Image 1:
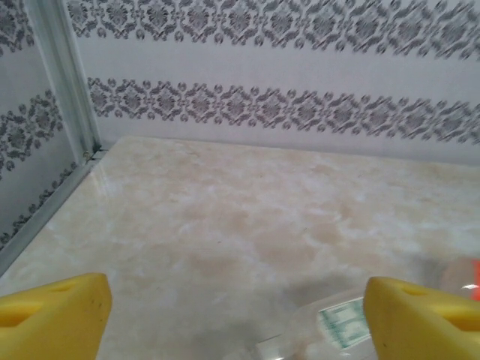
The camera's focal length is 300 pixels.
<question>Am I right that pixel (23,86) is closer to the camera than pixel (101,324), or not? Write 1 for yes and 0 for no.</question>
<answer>0</answer>
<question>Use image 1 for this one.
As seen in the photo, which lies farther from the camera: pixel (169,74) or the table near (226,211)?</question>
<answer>Probably pixel (169,74).</answer>
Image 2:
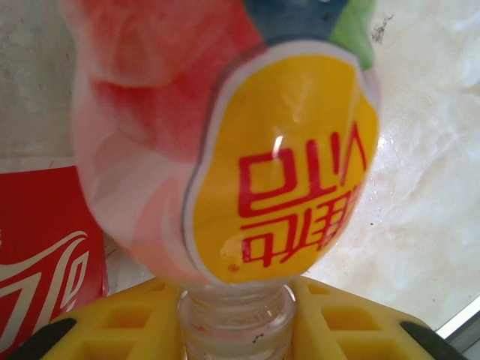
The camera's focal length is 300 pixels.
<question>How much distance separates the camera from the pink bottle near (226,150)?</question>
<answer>The camera is 49mm from the pink bottle near (226,150).</answer>
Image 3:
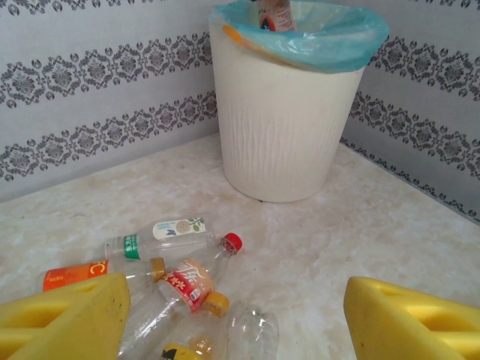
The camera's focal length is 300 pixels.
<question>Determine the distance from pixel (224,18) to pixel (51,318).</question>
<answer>I get 408mm.</answer>
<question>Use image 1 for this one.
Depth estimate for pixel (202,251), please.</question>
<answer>Somewhere near 340mm.</answer>
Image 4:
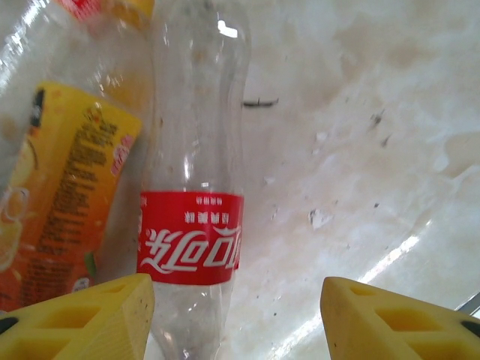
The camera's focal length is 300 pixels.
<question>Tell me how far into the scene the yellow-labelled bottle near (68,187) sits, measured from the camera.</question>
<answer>Its depth is about 157mm.</answer>
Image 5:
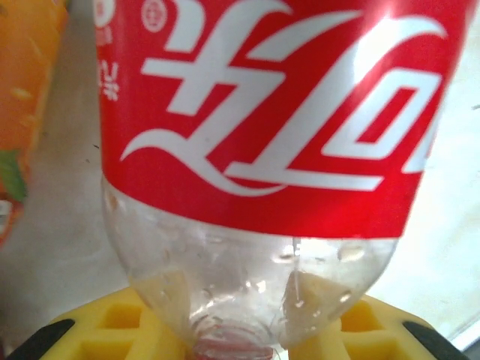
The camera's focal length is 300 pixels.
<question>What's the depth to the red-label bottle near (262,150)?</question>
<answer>Roughly 47mm.</answer>
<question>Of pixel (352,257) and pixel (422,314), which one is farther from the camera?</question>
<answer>It would be pixel (422,314).</answer>
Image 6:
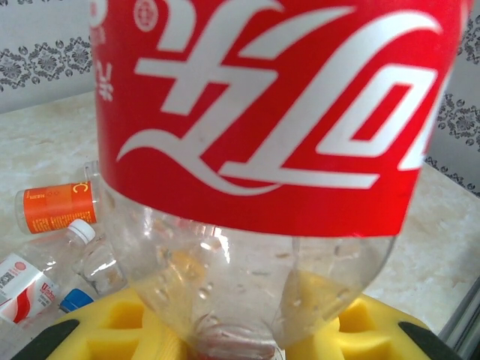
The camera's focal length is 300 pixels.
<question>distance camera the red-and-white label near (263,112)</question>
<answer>I'd estimate 45mm.</answer>
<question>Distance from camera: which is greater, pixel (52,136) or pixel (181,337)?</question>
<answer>Probably pixel (52,136).</answer>
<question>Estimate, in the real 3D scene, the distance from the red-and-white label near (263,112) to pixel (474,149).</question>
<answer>About 718mm.</answer>
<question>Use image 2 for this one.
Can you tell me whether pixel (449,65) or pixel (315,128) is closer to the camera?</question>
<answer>Pixel (315,128), by the look of it.</answer>
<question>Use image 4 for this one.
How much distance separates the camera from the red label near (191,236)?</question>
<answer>Estimated at 143mm.</answer>
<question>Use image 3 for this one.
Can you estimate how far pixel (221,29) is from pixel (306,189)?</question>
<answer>roughly 307mm</answer>
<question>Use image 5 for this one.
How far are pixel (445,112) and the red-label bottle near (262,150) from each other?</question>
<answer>Estimated: 123mm.</answer>
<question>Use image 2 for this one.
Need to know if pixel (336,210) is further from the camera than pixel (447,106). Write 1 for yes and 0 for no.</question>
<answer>0</answer>
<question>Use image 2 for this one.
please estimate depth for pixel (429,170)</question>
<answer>The camera is 114mm from pixel (429,170).</answer>
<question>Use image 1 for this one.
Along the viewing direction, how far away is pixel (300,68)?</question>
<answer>It's 454mm away.</answer>
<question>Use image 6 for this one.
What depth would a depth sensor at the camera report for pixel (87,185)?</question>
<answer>It's about 383mm away.</answer>
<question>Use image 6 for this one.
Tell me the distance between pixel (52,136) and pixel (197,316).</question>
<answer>Around 566mm.</answer>
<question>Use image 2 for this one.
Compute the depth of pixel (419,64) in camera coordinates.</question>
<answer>107mm from the camera.</answer>
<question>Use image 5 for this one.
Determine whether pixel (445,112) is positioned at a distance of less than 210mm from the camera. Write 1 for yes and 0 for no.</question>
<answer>1</answer>
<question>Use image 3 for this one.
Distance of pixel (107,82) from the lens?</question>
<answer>That's 566mm.</answer>
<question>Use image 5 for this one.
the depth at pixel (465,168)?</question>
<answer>Its depth is about 131mm.</answer>
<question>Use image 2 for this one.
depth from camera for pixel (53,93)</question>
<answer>Depth: 102mm.</answer>
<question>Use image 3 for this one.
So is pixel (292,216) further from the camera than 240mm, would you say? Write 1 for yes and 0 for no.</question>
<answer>1</answer>
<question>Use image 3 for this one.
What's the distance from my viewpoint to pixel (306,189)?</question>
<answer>It's roughly 547mm from the lens.</answer>
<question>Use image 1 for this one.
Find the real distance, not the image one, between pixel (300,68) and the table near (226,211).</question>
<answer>Roughly 249mm.</answer>
